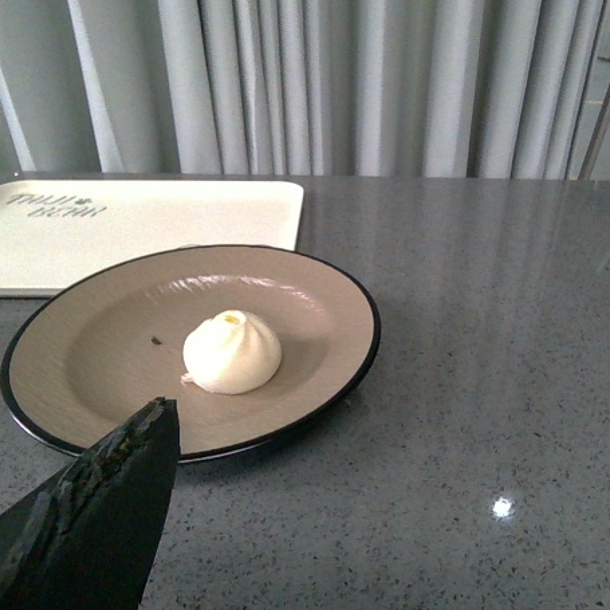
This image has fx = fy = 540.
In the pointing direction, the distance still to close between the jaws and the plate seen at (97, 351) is twenty centimetres.
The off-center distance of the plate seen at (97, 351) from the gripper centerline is sixteen centimetres to the left.
